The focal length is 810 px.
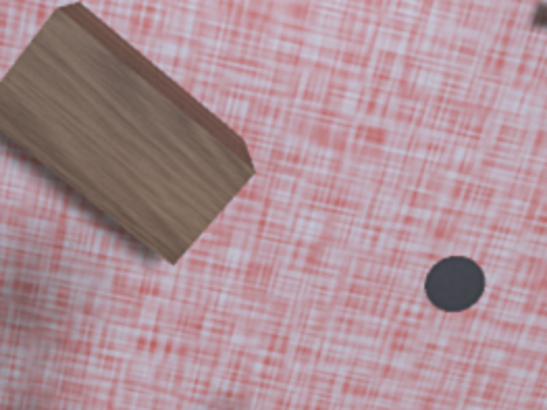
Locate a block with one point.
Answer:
(119, 132)

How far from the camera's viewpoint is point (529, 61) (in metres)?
0.33

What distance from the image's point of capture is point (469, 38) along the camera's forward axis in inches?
12.72

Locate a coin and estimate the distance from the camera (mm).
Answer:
[454, 284], 348 mm

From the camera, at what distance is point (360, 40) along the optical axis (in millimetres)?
319

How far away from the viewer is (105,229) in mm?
328

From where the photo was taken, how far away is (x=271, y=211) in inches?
13.14

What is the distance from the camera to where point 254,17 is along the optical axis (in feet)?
1.02
